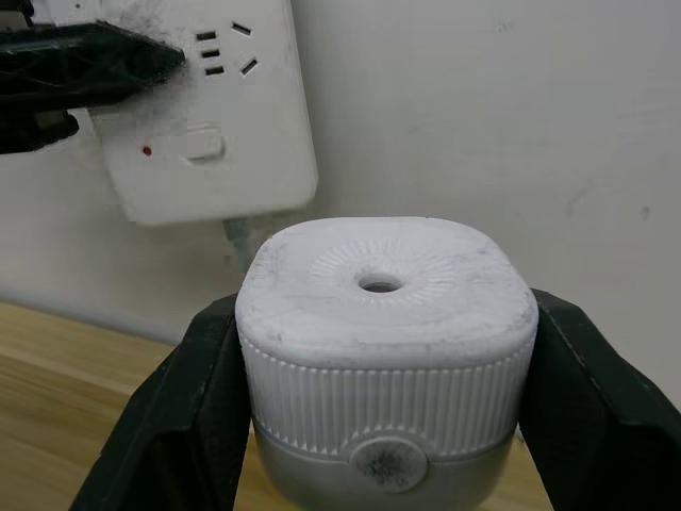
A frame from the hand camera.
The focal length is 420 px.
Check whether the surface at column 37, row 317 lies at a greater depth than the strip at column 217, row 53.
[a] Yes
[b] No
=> a
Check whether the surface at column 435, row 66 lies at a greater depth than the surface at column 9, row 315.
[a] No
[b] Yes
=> a
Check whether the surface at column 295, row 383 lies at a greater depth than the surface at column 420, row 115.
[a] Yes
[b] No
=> b
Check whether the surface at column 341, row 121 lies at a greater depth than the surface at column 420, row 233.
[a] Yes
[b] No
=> a
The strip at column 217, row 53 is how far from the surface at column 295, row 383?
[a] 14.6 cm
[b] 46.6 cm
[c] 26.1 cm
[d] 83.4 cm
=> a
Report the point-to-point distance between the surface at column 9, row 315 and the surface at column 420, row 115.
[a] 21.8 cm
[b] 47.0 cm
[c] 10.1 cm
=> b
